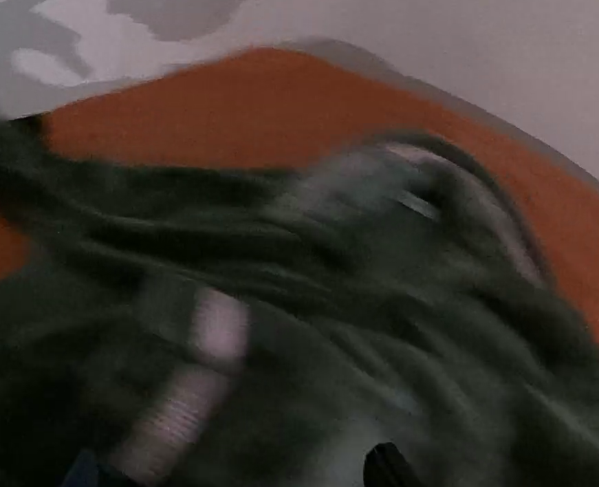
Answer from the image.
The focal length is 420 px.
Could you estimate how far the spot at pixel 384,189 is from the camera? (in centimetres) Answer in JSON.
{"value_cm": 38.2}
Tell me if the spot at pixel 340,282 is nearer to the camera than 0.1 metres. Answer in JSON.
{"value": false}
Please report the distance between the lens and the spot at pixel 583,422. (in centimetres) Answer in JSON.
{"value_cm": 23.3}
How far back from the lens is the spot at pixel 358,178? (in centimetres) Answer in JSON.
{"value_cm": 37.6}
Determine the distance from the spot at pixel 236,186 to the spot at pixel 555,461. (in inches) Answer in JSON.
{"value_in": 12.9}
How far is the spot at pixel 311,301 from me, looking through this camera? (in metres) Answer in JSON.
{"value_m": 0.290}
